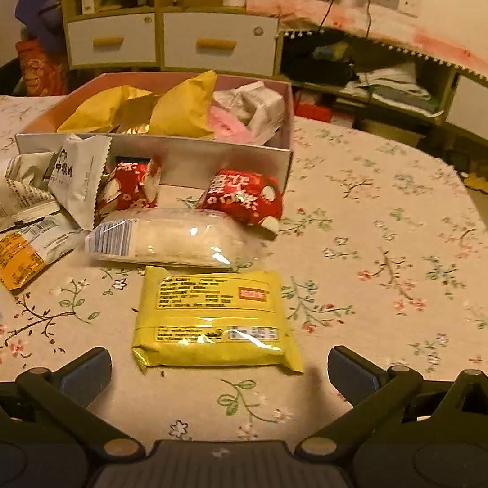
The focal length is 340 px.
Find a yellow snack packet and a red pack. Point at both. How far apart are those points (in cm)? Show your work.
Yellow snack packet: pixel (195, 319), depth ≈ 16.1 cm
Red pack: pixel (250, 197), depth ≈ 21.9 cm
Offset across the image ≈ 7.9 cm
Depth offset = 21.9 − 16.1 = 5.8 cm
Straight-line distance = √(offset across the image² + depth offset²) = √(7.9² + 5.8²) = 9.8 cm
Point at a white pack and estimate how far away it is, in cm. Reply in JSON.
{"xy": [80, 167], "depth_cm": 19.8}
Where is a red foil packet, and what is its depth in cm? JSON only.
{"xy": [133, 185], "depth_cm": 21.8}
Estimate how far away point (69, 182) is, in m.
0.21
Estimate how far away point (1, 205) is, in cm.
21.6
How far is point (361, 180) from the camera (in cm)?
29.8
